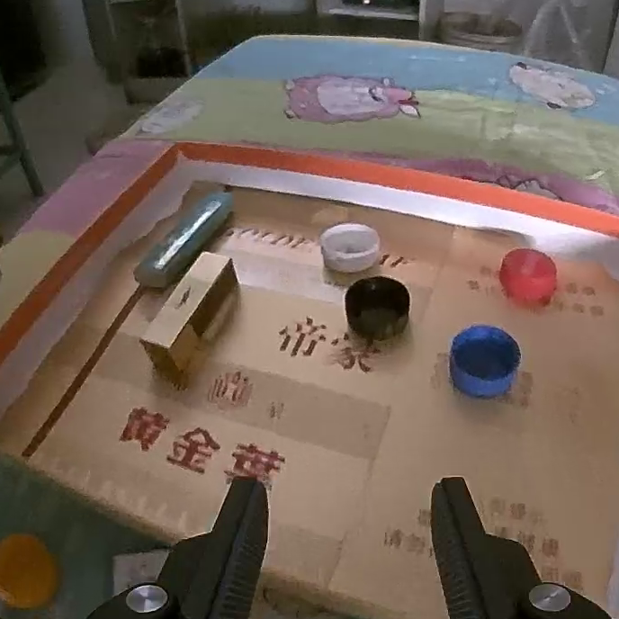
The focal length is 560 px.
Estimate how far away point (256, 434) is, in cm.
23.0
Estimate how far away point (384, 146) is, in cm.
38.6
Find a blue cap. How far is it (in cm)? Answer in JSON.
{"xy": [486, 354], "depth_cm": 23.8}
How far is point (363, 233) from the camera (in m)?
0.296
